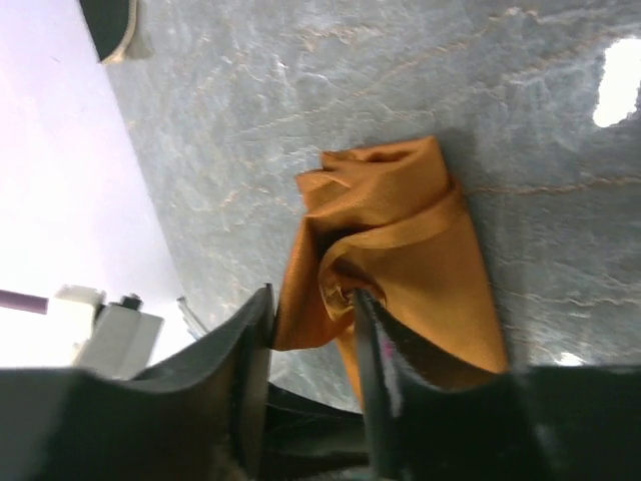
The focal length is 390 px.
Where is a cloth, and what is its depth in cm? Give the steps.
Position in the image: (386, 229)
Opposite edges: (283, 285), (481, 256)
Span in pixels = sqrt((481 - 283)**2 + (285 - 256)**2) = 200 px
Physical span ~ 7.1 cm
Distance = focal length * physical span / span in pixels = 390 * 7.1 / 200 = 13.8 cm
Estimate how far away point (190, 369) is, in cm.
7.6
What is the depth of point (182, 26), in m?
0.267
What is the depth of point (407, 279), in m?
0.148
